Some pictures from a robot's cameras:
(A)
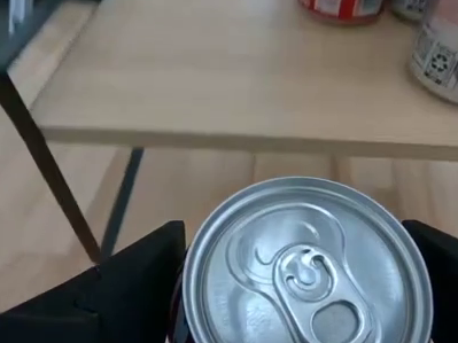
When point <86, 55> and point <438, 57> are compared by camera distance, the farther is point <86, 55>.
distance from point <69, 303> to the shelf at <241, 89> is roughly 168 mm
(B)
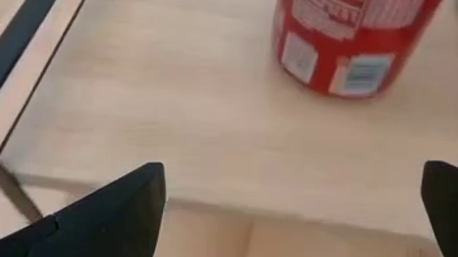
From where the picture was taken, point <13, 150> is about 172 mm away.
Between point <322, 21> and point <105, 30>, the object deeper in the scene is point <105, 30>.
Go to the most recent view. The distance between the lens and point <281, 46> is 196 mm.
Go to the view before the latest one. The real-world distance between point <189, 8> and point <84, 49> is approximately 84 mm.
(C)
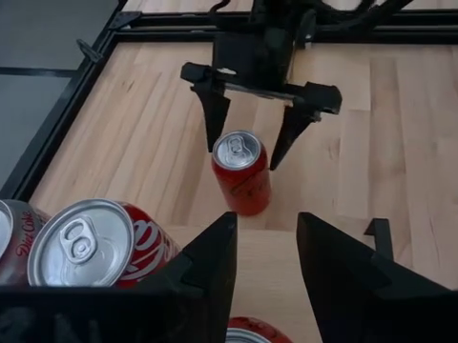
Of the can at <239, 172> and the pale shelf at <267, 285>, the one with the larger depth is the can.
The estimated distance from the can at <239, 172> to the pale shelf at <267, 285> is 131 mm.
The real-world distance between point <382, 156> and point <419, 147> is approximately 56 mm.
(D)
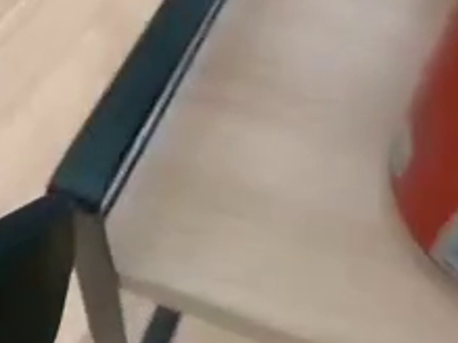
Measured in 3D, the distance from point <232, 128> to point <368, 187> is 36 mm.
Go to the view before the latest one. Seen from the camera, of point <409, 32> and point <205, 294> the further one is point <409, 32>.
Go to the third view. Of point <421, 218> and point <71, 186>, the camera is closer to point <421, 218>.
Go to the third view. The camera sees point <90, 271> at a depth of 145 mm.
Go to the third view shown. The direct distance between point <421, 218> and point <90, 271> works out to 395 mm.
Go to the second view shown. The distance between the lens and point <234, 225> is 310 mm.
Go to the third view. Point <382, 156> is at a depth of 441 mm.
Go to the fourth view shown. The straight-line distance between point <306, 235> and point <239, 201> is 17 mm.
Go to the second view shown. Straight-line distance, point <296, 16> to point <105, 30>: 95 mm.
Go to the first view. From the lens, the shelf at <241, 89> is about 212 mm away.
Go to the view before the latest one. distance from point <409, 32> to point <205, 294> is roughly 650 mm
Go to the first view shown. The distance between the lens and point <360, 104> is 202 mm.
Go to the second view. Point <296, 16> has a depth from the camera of 177 mm.
